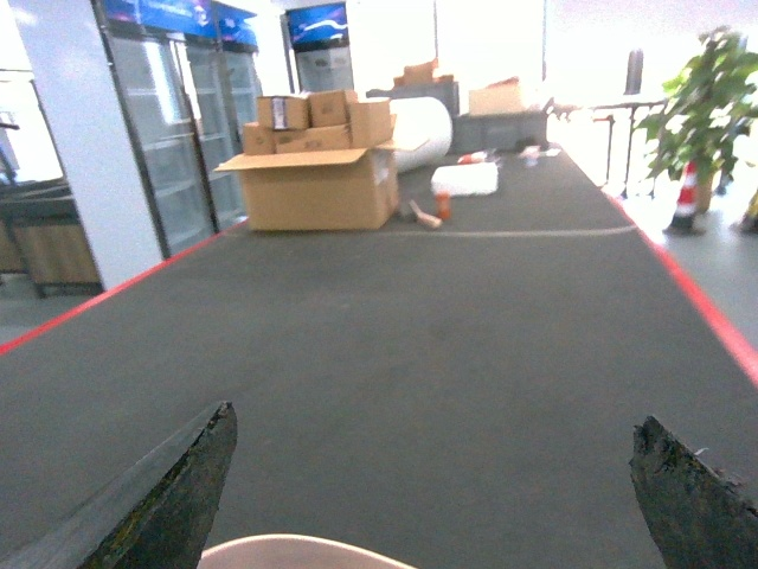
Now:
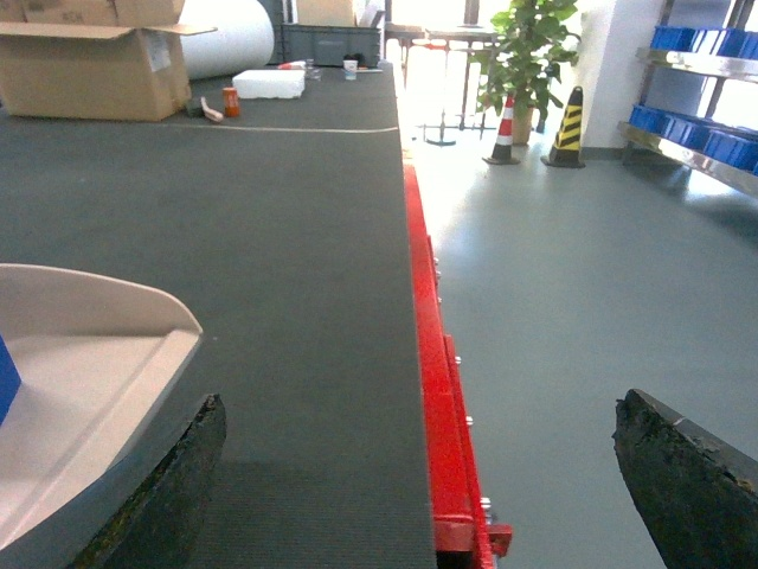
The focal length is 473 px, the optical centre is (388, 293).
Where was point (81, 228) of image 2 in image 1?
[369, 368]
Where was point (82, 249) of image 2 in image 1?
[383, 398]
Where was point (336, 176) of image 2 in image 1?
[603, 295]
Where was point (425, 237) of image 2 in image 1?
out of view
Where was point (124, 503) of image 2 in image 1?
on the gripper
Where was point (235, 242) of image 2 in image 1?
[540, 392]
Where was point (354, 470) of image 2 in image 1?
out of view
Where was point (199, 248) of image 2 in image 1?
[506, 401]
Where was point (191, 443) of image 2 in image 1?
on the gripper
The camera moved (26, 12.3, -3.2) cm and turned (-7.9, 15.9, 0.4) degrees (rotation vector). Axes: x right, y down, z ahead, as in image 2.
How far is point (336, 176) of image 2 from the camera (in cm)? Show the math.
In image 1: (603, 295)
Lens distortion: small
With the camera's turn undone = (603, 295) rotated by (7.9, -15.9, -0.4) degrees = (460, 231)
Parallax in x = 460 - 336 = 124 px
Pixels from centre = 460 - 388 = 72 px
Depth = (focal length * move right - pixels from centre * move ahead) / parallax = (473 * 26 - 72 * (-3.2)) / 124 = (12298 - (-230.4)) / 124 = 12528.4 / 124 = 101.0 cm
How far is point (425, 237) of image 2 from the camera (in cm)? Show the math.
In image 1: out of view, so can't triangulate
Estimated depth ≈ 72.5 cm
